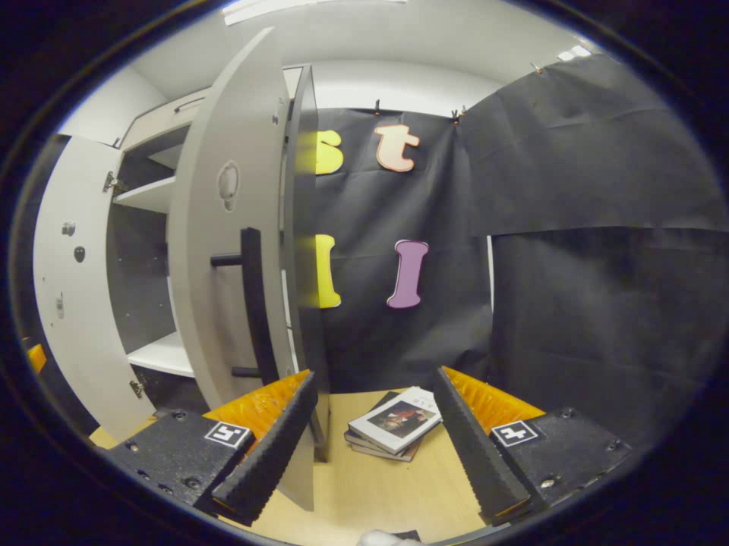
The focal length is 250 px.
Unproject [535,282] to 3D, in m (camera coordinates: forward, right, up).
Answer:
(0.610, 0.518, -0.029)

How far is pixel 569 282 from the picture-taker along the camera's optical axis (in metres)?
0.500

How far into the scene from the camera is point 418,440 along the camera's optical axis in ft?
1.472

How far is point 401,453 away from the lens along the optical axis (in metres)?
0.458

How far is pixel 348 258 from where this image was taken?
92.0cm

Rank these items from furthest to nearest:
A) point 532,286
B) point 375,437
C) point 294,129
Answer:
point 532,286 > point 375,437 > point 294,129

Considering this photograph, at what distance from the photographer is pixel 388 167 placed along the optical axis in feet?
3.008

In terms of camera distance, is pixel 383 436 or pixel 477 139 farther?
pixel 477 139

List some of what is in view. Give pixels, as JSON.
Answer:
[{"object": "table", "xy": [378, 485]}]

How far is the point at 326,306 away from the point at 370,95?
1139 mm

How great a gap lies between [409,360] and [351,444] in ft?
1.697

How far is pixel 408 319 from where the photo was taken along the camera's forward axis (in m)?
0.955

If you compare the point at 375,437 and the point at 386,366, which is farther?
the point at 386,366

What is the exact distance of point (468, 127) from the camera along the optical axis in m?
0.850

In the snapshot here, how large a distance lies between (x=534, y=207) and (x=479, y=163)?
37.6 cm

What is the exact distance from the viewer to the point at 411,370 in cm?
96.8

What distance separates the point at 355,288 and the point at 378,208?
366 mm

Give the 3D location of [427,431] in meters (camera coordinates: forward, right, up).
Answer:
(0.471, 0.154, -0.445)
